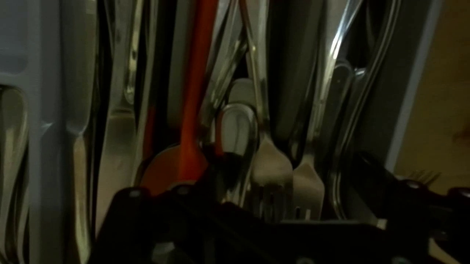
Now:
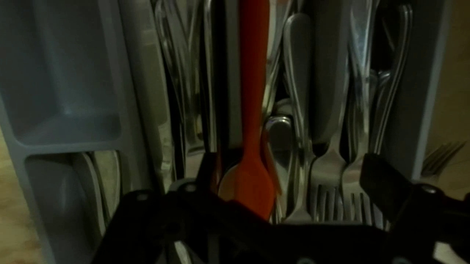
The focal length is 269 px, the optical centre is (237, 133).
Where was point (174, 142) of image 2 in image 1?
[98, 97]
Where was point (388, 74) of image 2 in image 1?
[363, 71]
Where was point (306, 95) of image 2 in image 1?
[268, 76]
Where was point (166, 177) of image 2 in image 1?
[77, 140]
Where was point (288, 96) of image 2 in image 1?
[247, 76]
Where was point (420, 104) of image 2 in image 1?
[394, 107]
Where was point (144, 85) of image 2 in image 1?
[71, 16]
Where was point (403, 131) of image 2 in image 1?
[372, 138]
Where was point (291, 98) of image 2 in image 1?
[250, 76]
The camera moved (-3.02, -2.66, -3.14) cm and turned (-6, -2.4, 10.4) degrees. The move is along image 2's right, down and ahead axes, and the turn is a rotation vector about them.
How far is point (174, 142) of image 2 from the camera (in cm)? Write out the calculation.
In image 1: (98, 97)
Lens distortion: small
Corrected for the turn = (98, 97) rotated by (6, 2.4, -10.4) degrees = (103, 94)
Shift in x = 103 - 174 = -71 px
Pixels from centre = 103 - 237 = -134 px
Depth = (focal length * move right - pixels from centre * move ahead) / shift = (269 * (-3.02) - (-134) * (-3.14)) / (-71) = (-812.38 - 420.76) / (-71) = -1233.14 / (-71) = 17.4 cm
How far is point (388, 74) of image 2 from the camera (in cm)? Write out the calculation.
In image 1: (363, 71)
Lens distortion: small
Corrected for the turn = (363, 71) rotated by (6, 2.4, -10.4) degrees = (365, 15)
Shift in y = 15 - 74 = -59 px
Pixels from centre = 15 - 133 = -118 px
Depth = (focal length * move down - pixels from centre * move ahead) / shift = (269 * (-2.66) - (-118) * (-3.14)) / (-59) = (-715.54 - 370.52) / (-59) = -1086.06 / (-59) = 18.4 cm
